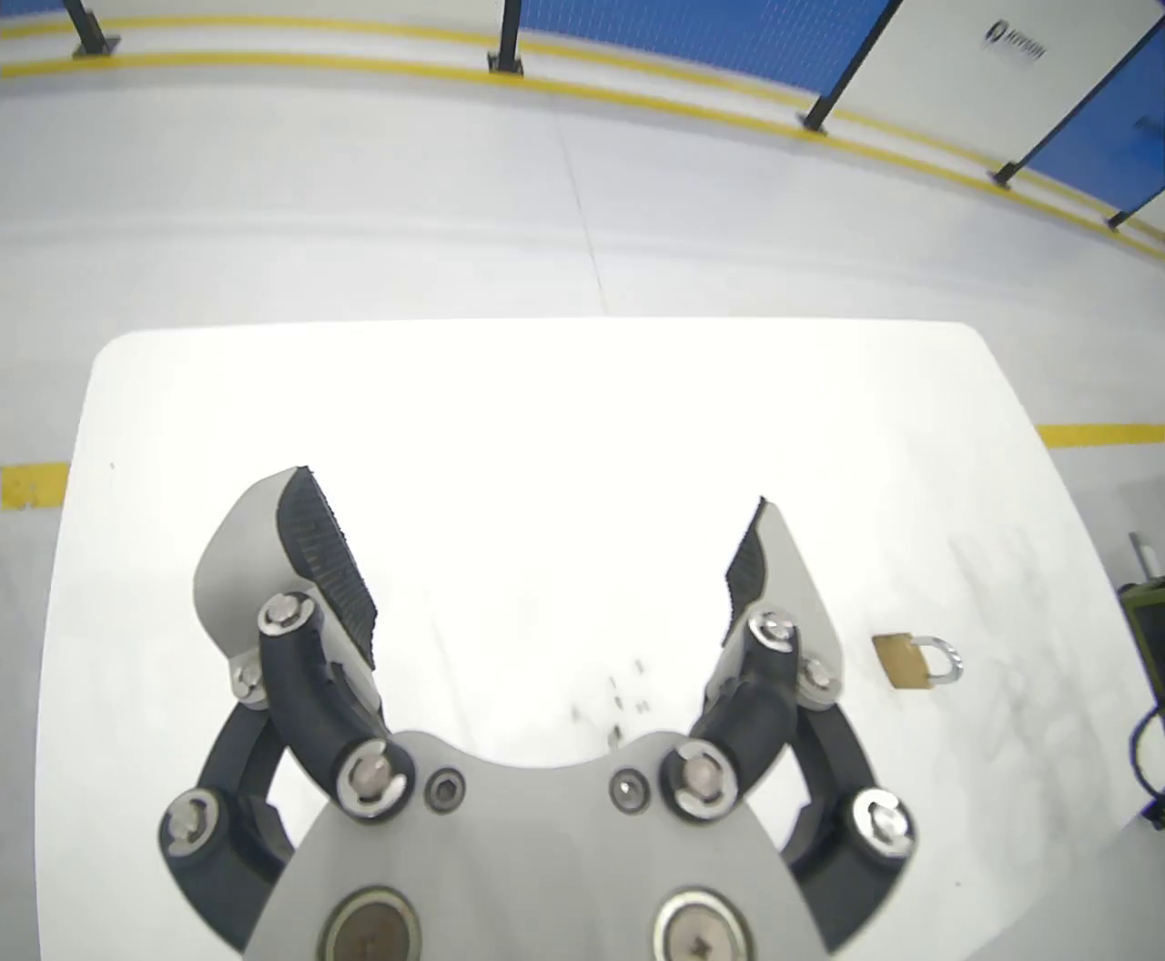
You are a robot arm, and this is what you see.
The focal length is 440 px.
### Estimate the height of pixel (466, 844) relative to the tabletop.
10.0 inches

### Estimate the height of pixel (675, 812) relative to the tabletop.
10.1 inches

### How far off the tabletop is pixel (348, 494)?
0.0 inches

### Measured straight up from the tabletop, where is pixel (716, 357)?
0.0 inches

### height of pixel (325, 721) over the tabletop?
9.3 inches

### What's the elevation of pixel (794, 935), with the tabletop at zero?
10.5 inches

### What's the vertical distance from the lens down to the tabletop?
12.6 inches

